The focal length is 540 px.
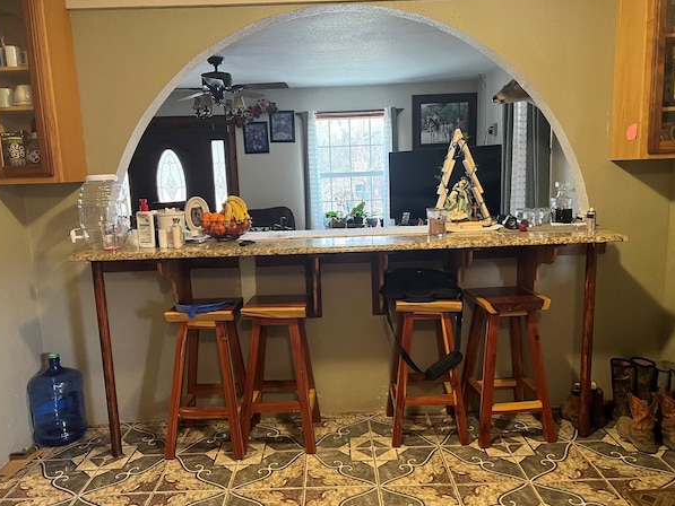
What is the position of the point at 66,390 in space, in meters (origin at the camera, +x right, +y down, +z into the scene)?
(-1.25, 0.63, 2.46)

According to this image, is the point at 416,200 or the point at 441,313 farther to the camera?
the point at 416,200

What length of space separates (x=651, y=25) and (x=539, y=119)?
2.02 meters

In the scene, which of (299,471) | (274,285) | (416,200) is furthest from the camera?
(416,200)

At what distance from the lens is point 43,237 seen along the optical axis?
244 cm

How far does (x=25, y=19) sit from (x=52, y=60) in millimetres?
163

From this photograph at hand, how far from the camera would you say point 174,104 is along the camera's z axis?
6443 mm

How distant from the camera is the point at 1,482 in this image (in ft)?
7.03

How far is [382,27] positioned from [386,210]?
324 centimetres

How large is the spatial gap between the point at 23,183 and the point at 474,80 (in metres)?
5.35

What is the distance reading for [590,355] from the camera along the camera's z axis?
2.33 metres

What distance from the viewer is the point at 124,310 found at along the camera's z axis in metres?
2.54

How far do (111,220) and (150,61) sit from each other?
716 millimetres

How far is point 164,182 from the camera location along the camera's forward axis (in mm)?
6586

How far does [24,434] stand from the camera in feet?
7.75

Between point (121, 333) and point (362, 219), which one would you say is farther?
point (362, 219)

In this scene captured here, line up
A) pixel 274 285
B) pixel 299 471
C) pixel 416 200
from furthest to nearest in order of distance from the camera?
1. pixel 416 200
2. pixel 274 285
3. pixel 299 471

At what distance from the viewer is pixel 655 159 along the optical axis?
2.37m

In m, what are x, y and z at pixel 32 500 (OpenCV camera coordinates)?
(-1.16, 0.94, 2.02)

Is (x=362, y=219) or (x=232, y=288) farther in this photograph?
(x=362, y=219)

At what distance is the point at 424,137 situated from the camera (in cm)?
654

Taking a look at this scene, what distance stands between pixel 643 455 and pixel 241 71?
4.75 meters

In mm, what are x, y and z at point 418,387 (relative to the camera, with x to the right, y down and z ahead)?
(397, 660, 2618)
